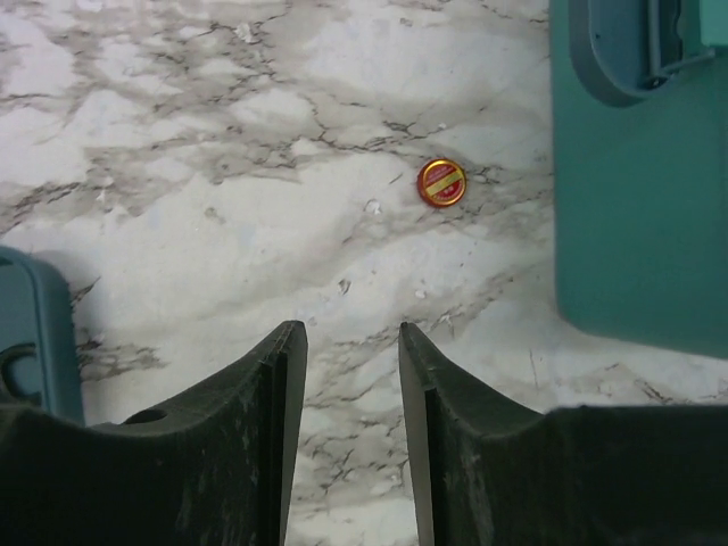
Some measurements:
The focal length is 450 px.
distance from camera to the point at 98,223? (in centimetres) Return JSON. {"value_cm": 23.7}
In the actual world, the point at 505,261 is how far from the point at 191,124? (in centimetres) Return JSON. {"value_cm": 18.7}
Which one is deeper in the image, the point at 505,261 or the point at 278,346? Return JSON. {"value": "point at 505,261"}
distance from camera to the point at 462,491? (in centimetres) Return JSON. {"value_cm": 5.4}
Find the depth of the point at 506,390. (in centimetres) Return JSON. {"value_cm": 24.1}
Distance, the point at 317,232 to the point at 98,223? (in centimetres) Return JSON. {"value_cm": 11.8}
